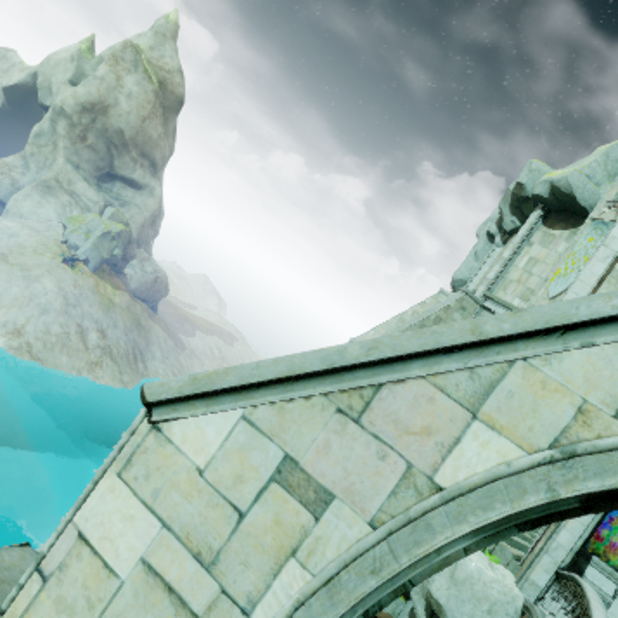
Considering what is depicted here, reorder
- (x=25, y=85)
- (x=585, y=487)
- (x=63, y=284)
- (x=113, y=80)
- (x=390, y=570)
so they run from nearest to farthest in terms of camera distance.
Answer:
(x=585, y=487)
(x=390, y=570)
(x=63, y=284)
(x=113, y=80)
(x=25, y=85)

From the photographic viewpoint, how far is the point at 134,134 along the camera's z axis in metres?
62.9

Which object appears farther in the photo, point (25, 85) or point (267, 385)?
point (25, 85)

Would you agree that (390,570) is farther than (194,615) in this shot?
No

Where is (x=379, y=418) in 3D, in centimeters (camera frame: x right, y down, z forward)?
(54, 81, 400)

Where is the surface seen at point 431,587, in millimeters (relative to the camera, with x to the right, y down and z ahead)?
(3609, 8097, 15411)

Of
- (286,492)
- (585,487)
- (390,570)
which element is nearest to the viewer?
(585,487)

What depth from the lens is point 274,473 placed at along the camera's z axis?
4.20 m

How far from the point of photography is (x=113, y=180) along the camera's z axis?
210ft

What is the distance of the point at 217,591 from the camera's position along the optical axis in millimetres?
4150

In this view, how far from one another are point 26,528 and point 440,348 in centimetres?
3003

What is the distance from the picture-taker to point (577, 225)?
28.3 m

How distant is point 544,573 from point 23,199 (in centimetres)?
5518

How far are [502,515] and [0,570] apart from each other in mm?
4552

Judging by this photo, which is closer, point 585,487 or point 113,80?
point 585,487

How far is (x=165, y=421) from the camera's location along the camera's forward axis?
4633mm

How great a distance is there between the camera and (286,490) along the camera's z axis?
4138 mm

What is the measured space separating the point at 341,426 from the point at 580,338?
1.81 meters

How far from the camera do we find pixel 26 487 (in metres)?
31.2

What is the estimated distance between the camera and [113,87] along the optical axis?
6096 cm

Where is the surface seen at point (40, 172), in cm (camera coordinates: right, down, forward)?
(-2677, -1367, 6013)

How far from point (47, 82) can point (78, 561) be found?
232 feet

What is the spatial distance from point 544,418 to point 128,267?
2362 inches
